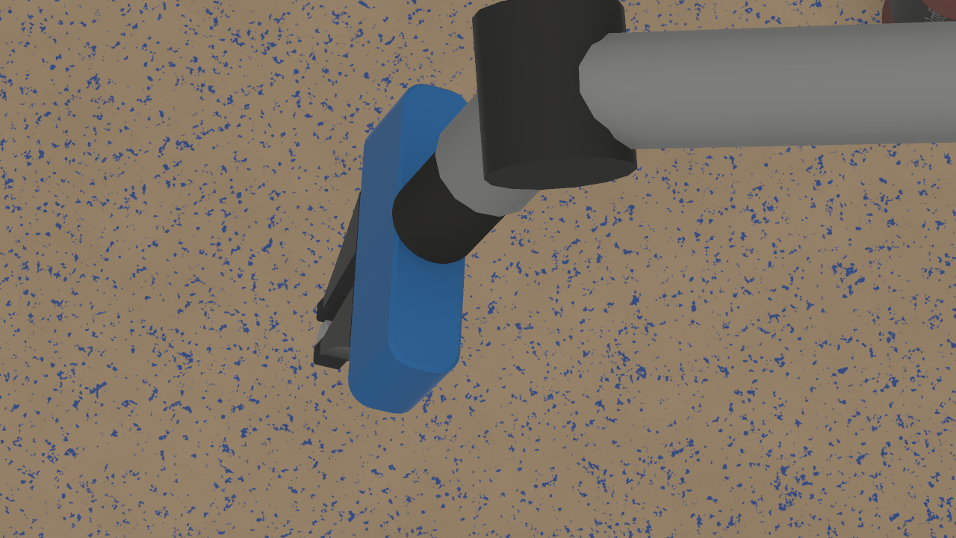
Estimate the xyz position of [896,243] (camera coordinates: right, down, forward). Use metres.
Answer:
(0.217, -0.013, 1.849)

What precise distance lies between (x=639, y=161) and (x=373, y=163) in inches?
9.60

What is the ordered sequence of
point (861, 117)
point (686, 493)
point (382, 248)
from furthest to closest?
point (686, 493)
point (382, 248)
point (861, 117)

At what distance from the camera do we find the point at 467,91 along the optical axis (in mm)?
1865

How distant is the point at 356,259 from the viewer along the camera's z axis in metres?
1.64

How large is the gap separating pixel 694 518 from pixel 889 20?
0.28 metres

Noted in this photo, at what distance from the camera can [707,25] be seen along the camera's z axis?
187.0 centimetres

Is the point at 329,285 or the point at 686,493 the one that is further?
the point at 686,493

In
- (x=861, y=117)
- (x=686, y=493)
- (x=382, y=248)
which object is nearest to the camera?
(x=861, y=117)

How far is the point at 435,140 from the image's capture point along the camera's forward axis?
1630 millimetres

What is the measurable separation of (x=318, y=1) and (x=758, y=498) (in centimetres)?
34.7

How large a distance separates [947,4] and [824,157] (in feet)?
0.50

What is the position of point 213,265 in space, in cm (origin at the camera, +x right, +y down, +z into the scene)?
(-13.7, -0.2, 184.9)

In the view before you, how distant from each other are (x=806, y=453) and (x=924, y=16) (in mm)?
234

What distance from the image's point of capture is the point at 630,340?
6.041 ft

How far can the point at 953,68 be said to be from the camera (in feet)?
4.63

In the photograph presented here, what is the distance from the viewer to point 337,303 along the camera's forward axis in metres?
1.70

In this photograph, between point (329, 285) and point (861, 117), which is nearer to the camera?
point (861, 117)

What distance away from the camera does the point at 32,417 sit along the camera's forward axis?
183.6 centimetres

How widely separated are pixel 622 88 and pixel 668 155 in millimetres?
396

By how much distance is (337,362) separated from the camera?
5.583ft

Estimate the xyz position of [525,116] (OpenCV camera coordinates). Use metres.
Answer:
(0.020, -0.063, 1.472)
